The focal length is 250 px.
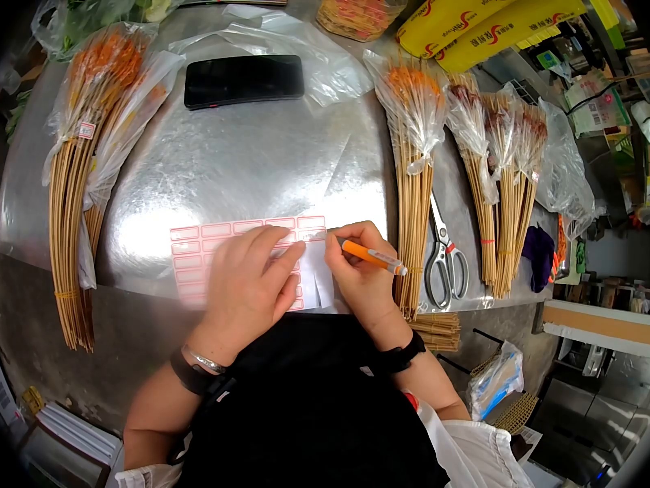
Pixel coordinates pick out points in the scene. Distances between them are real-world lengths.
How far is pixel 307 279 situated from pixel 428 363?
0.644ft

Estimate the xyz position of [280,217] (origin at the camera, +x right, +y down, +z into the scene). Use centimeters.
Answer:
(-5.4, -3.2, 29.9)

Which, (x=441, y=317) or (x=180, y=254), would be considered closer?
(x=180, y=254)

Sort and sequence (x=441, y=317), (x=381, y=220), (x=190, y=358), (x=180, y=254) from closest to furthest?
(x=190, y=358), (x=180, y=254), (x=381, y=220), (x=441, y=317)

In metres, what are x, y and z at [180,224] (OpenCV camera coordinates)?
(-0.171, -0.024, 0.259)

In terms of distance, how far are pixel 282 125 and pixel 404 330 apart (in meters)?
0.309

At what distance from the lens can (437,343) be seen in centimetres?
80.5

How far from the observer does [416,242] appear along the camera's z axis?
31.8 cm

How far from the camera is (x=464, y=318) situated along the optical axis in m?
1.248

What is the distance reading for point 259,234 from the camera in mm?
264

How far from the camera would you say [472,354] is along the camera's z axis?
1.310 meters

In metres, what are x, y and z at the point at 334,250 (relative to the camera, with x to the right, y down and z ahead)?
(0.010, 0.008, 0.276)

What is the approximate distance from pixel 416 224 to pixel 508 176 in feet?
0.765

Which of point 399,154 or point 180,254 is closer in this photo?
point 180,254

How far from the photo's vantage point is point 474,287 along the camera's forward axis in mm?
404

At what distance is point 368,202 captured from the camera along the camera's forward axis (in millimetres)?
338

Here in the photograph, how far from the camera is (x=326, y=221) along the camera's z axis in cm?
32.0

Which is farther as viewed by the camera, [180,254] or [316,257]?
[316,257]

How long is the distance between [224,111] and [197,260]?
7.70 inches

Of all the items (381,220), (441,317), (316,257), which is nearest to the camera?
(316,257)

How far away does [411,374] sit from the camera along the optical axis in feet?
0.897

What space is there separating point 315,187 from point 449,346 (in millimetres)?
797

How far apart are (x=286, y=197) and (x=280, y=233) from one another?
0.052m
